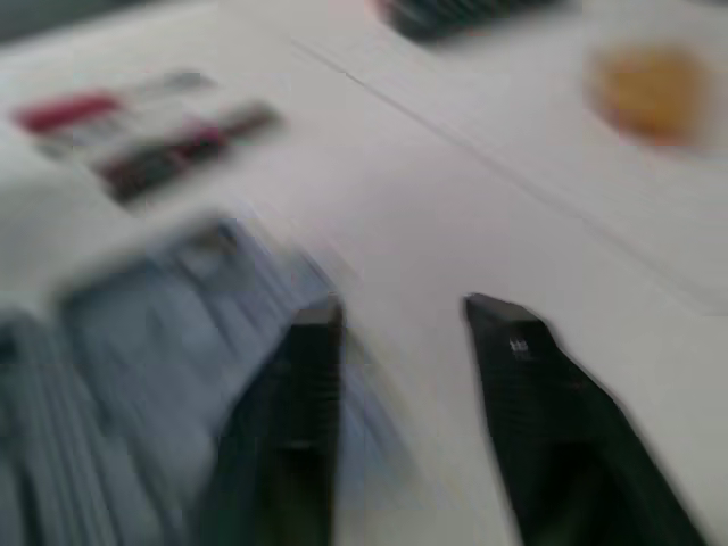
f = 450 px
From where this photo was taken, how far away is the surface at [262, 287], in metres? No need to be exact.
about 0.27 metres
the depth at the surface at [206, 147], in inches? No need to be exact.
about 16 inches
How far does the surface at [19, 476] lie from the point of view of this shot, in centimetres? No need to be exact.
about 21 centimetres
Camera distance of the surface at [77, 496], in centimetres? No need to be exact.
about 20 centimetres
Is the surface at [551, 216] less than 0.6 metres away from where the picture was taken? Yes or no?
yes
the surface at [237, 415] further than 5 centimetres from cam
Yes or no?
yes
